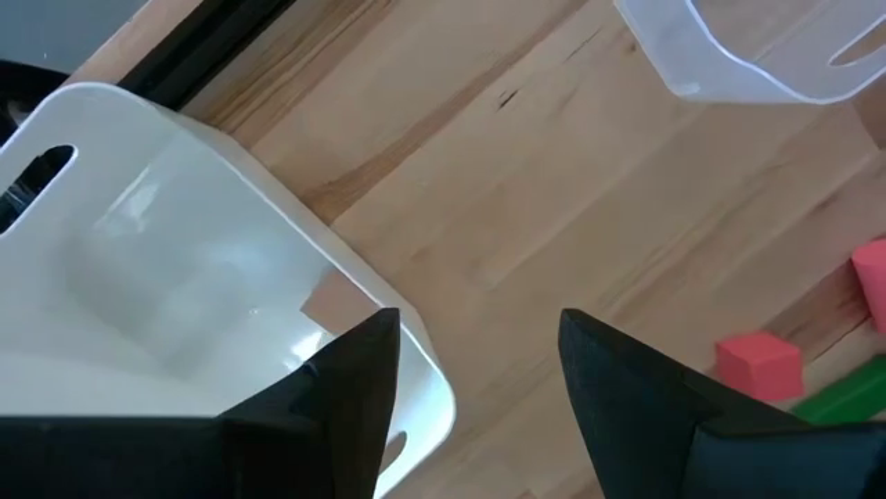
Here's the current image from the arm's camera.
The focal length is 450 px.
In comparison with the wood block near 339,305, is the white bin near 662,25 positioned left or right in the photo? right
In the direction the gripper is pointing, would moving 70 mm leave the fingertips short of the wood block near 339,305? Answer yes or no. yes
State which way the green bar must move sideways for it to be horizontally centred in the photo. left
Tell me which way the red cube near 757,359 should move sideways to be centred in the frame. left
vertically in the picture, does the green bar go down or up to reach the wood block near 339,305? up
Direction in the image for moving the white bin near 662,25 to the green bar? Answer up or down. down
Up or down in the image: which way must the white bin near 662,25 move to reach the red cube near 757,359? down
